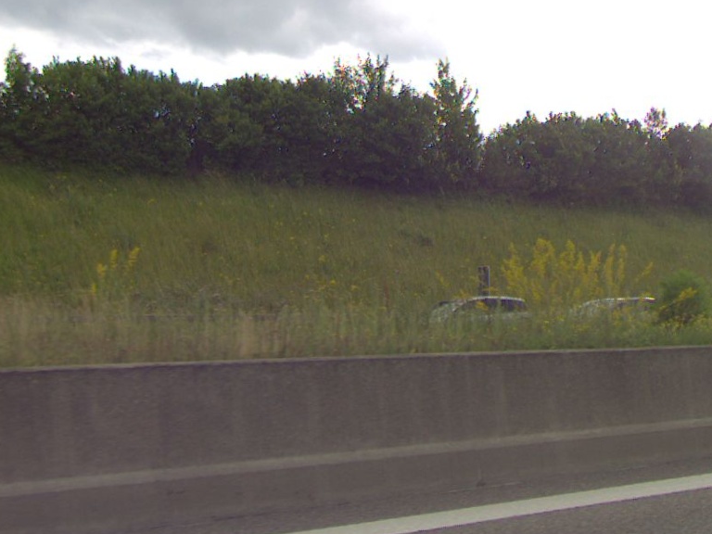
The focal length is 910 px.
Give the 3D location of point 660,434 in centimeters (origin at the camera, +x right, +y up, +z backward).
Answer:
(254, -134, -770)

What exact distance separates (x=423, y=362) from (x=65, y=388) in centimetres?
255

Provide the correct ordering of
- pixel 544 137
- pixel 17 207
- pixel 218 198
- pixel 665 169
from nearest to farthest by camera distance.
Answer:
pixel 17 207 < pixel 218 198 < pixel 544 137 < pixel 665 169

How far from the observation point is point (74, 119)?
39503 mm

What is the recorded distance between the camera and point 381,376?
6.36 m

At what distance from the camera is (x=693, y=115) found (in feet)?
219

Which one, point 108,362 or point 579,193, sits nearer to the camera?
point 108,362

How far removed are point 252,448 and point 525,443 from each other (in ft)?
7.35

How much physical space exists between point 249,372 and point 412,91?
44.9 meters

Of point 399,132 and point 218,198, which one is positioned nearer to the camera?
point 218,198

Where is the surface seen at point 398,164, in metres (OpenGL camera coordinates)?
(2.22, 5.28, -49.13)

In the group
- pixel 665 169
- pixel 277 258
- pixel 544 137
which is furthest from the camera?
pixel 665 169

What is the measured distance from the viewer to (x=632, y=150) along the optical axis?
58659 millimetres

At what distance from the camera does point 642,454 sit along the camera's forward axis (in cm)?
753

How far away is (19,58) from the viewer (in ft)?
131

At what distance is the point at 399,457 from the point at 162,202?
35.0m

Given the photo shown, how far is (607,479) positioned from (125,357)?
11.9ft

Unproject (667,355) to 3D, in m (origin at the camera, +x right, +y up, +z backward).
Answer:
(2.67, -0.73, -7.91)

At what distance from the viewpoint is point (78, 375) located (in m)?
5.27

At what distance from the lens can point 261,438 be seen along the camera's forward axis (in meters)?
5.79

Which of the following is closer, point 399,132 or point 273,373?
point 273,373

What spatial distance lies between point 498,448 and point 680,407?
2.12m

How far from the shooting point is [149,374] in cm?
543
